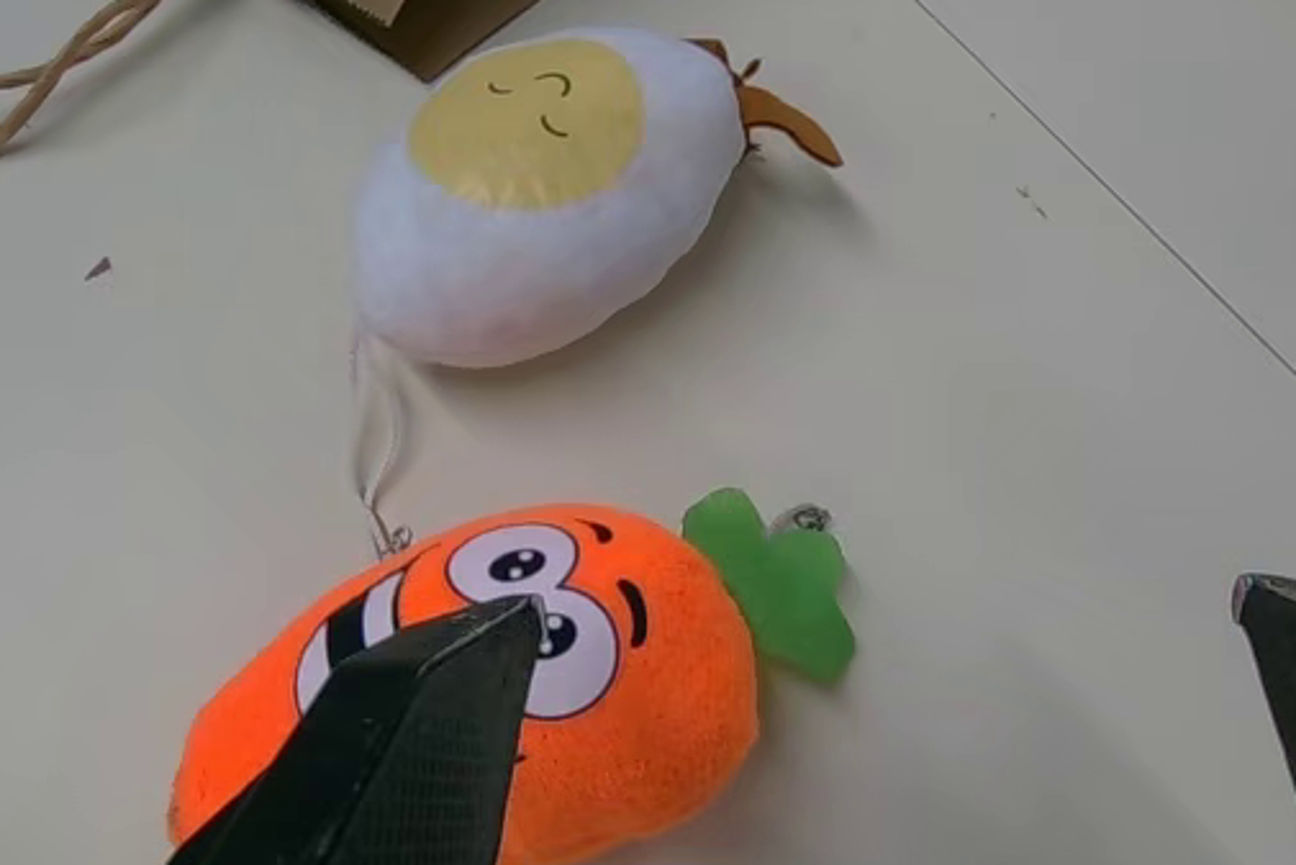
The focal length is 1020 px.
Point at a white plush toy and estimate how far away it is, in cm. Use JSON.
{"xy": [563, 168], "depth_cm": 20.5}
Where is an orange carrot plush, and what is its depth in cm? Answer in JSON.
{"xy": [642, 694], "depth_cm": 15.9}
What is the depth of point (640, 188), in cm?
21.0
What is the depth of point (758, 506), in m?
0.227
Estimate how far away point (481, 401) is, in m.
0.232
